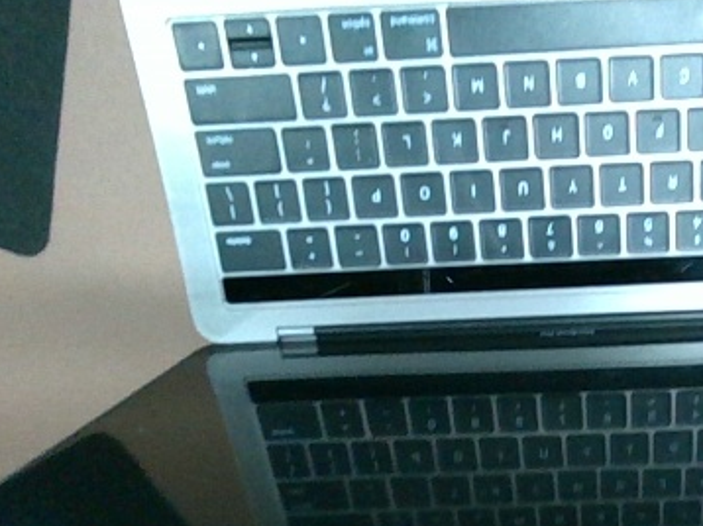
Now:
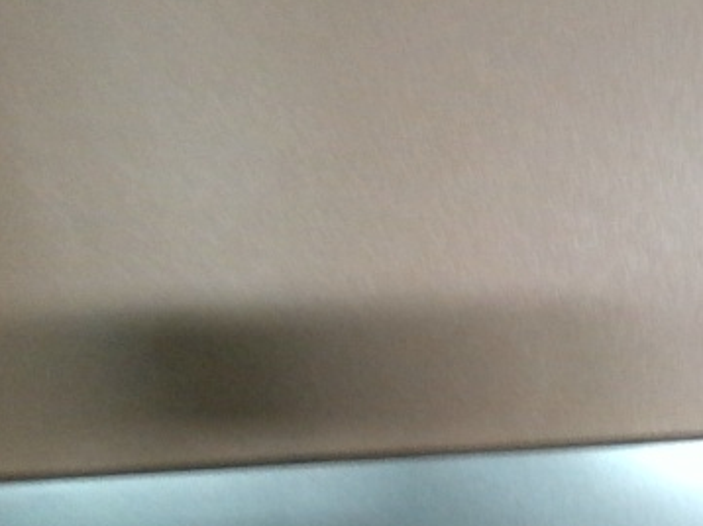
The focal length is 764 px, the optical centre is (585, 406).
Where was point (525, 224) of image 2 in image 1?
out of view
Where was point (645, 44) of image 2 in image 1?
out of view
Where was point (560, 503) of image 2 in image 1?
out of view
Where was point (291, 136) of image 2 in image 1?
out of view
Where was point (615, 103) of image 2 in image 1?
out of view
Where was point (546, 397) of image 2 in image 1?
out of view
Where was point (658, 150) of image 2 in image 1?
out of view
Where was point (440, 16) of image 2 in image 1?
out of view
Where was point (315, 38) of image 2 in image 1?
out of view
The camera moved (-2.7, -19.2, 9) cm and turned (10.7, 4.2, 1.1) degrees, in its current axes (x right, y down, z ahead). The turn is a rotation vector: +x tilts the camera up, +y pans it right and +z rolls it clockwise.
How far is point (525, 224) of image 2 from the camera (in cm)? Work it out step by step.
Same point in image 1: out of view, so can't triangulate
Depth by eye ≈ 18.0 cm
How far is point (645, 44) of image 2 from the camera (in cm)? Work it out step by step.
Same point in image 1: out of view, so can't triangulate
Depth by eye ≈ 17.5 cm
